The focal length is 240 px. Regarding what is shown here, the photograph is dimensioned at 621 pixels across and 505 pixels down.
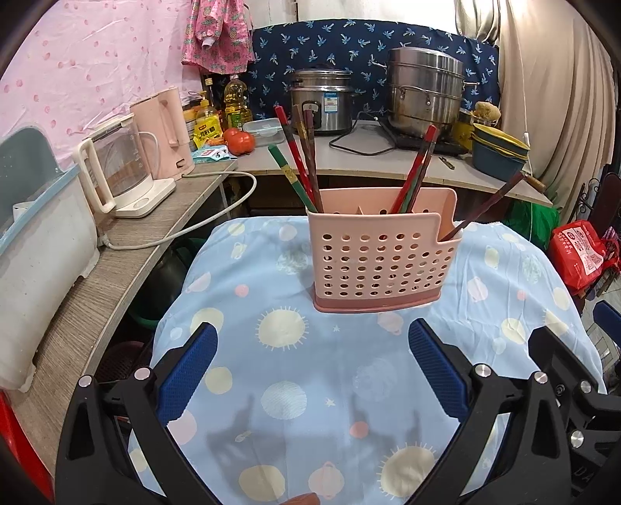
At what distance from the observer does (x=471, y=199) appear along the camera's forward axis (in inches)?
26.77

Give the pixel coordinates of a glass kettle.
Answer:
[120, 175]

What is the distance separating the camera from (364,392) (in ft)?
0.739

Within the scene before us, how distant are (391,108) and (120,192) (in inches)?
33.31

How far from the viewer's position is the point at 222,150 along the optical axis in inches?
25.63

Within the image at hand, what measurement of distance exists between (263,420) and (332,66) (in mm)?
1191

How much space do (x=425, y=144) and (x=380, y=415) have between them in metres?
0.301

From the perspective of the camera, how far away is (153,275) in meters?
0.481

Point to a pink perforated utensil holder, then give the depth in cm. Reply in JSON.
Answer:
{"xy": [382, 253], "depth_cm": 24.6}

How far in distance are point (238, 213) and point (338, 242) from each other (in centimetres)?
65.5

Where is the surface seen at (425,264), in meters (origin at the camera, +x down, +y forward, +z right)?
(0.014, 0.262, 0.136)

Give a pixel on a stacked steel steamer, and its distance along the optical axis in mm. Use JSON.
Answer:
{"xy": [425, 93], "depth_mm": 559}

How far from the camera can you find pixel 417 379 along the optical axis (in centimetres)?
22.7

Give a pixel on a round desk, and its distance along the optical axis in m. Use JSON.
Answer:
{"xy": [334, 373], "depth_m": 0.245}

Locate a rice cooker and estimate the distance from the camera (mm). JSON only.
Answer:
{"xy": [322, 101], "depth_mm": 711}

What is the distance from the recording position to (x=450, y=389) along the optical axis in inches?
2.58

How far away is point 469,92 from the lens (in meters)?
0.716

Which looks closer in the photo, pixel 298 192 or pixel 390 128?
pixel 298 192

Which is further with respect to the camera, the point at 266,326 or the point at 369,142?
the point at 369,142

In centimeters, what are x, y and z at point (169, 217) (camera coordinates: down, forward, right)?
(-6.7, 40.1, -27.4)

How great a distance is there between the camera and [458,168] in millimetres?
616

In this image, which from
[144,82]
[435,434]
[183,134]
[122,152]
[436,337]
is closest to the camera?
[436,337]
